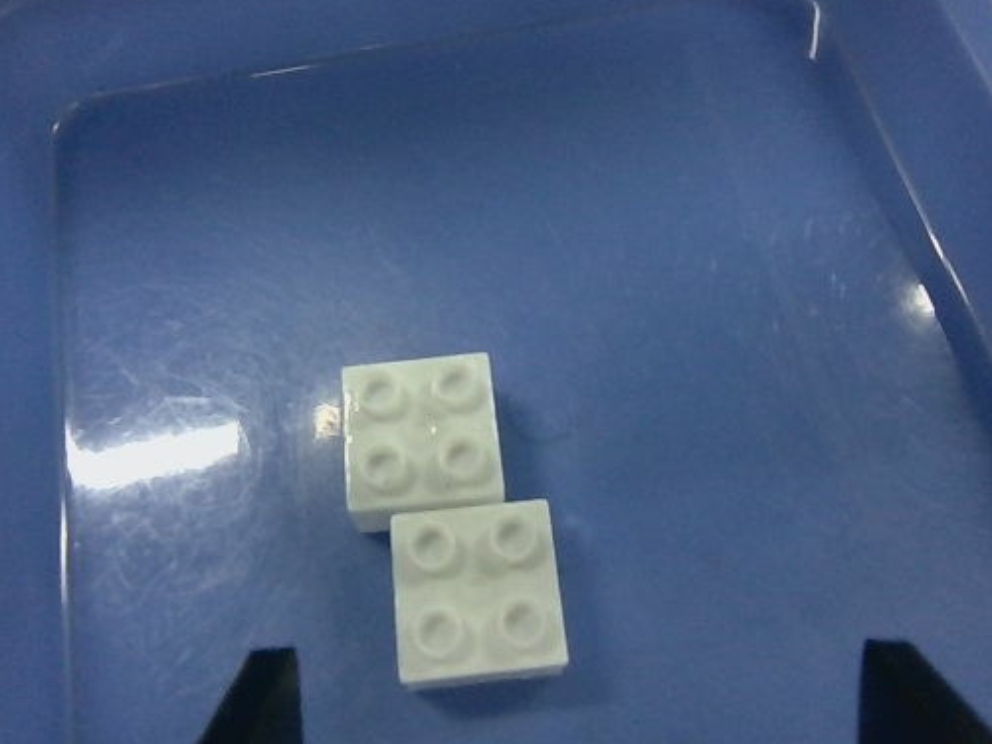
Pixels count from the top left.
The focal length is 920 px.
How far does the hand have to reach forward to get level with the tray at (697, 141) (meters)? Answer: approx. 0.095 meters
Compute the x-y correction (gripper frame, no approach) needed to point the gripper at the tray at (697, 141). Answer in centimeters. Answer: 3.9 centimeters to the right; 10.2 centimeters up
